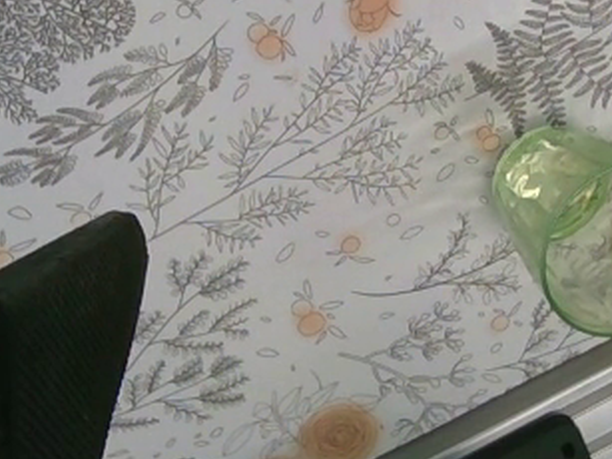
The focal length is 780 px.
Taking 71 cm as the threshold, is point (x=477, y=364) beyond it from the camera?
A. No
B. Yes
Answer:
A
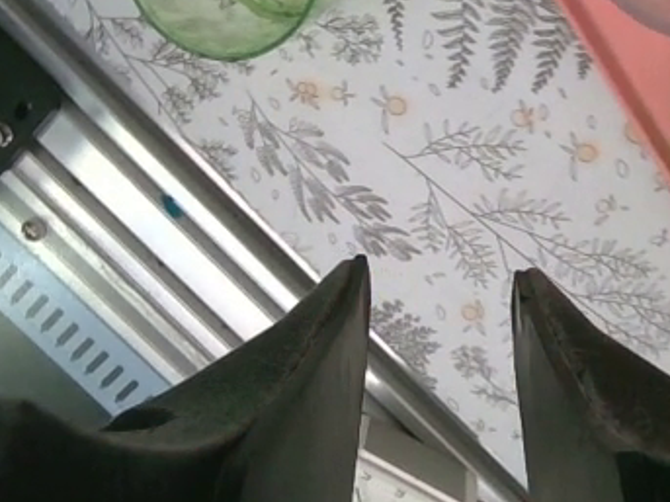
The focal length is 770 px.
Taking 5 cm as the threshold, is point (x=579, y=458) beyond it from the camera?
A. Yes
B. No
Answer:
A
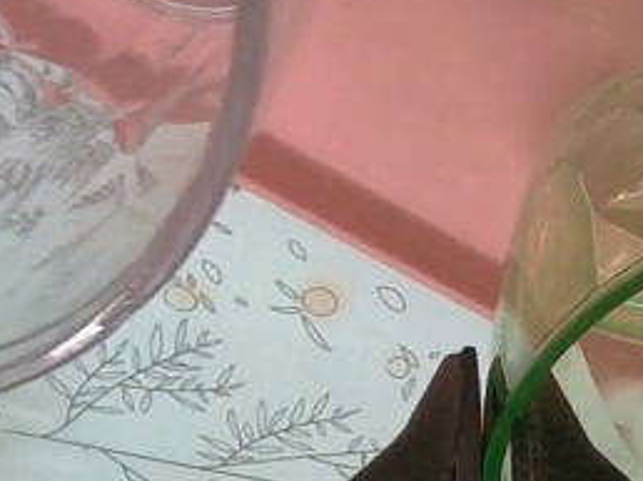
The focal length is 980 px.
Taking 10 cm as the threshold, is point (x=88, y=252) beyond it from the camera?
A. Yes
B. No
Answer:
A
